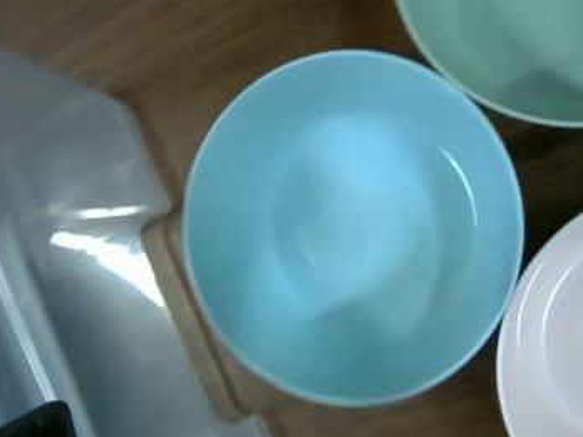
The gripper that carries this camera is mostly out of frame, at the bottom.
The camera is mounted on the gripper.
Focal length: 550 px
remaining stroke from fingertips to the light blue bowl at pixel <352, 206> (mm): 141
